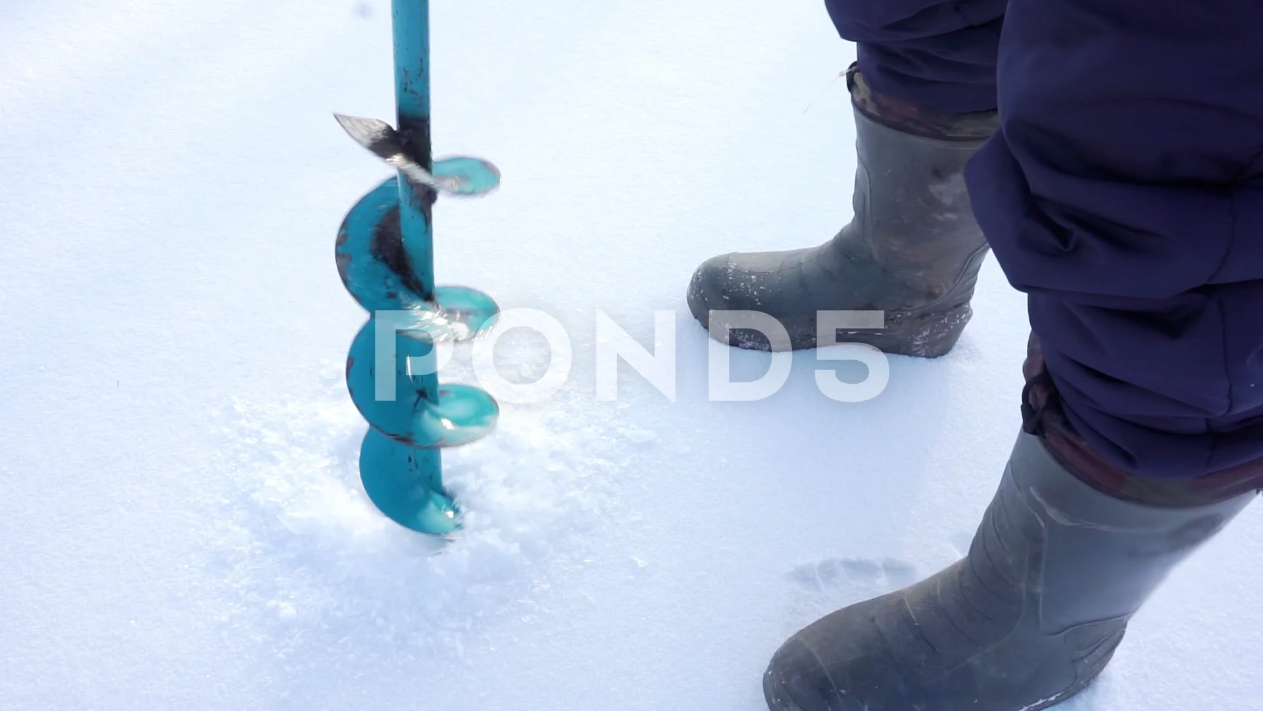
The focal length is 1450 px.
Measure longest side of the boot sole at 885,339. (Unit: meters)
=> 0.277 meters
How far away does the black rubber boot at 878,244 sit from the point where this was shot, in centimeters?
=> 148.7 centimeters
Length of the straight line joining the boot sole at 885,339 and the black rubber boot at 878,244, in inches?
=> 4.5 inches
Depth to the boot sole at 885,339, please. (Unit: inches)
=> 60.9 inches
